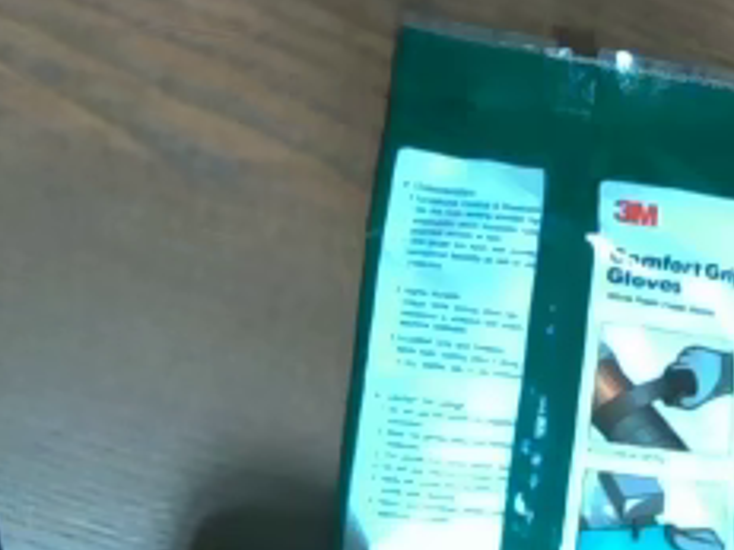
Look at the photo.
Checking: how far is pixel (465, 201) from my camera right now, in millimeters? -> 342 mm
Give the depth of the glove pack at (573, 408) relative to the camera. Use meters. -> 0.338 m
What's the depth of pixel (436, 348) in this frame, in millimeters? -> 337 mm
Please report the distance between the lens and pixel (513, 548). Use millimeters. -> 334 mm
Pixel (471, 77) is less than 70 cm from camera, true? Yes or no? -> yes
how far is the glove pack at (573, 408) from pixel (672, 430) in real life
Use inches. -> 1.4 in
